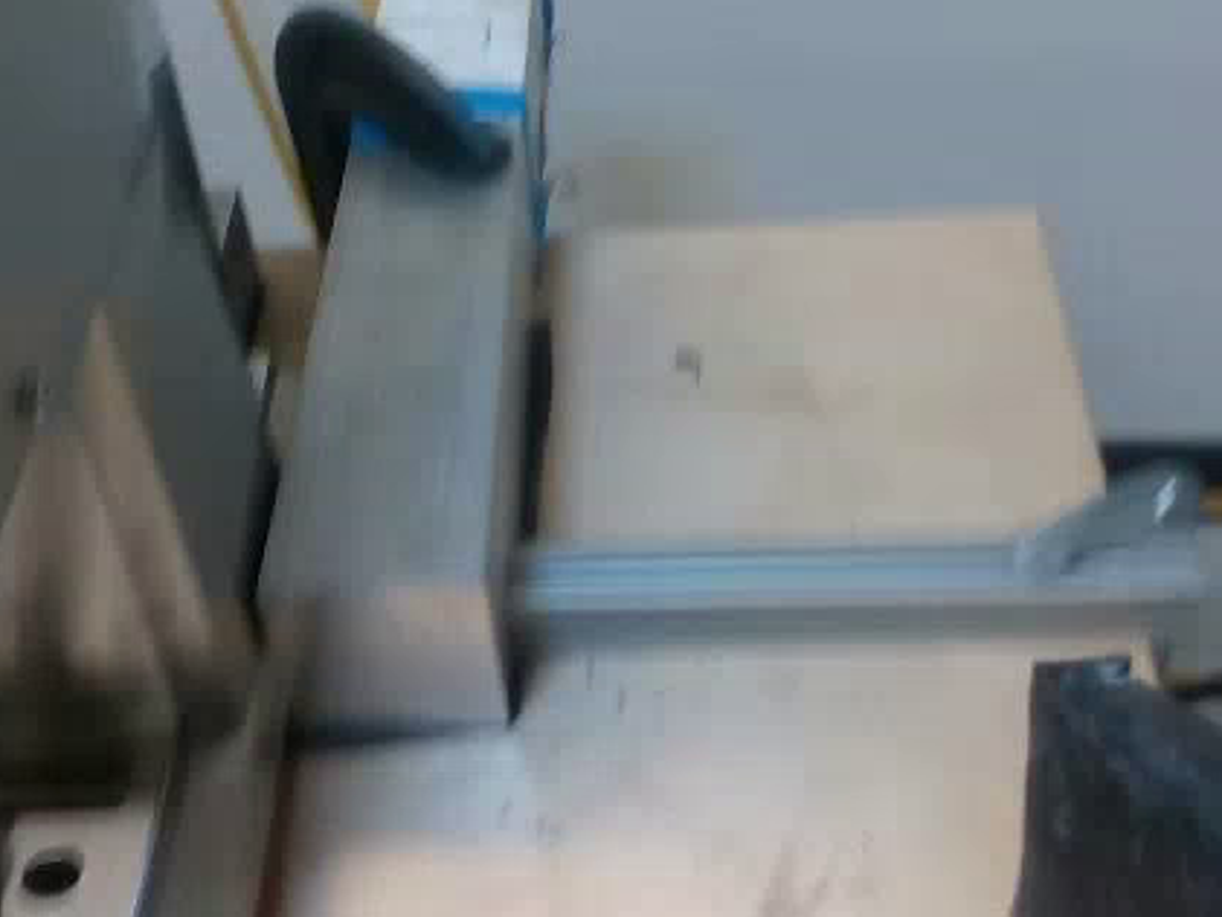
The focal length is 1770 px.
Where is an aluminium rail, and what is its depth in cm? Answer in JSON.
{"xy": [840, 573], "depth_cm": 63.0}
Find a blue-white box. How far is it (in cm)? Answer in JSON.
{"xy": [462, 4], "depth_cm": 85.6}
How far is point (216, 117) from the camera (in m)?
1.384
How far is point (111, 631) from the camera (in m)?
0.557
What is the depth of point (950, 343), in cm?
75.0
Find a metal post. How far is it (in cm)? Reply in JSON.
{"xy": [407, 442], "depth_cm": 63.0}
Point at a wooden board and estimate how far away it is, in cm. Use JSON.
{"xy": [811, 387], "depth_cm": 74.0}
